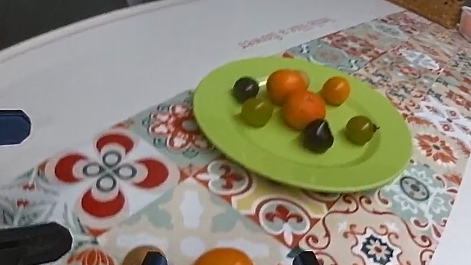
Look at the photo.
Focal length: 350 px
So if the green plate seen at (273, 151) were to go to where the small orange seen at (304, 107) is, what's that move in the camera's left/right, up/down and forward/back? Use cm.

3.0cm to the right / 4.0cm up / 0.8cm forward

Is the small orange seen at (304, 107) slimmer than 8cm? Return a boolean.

true

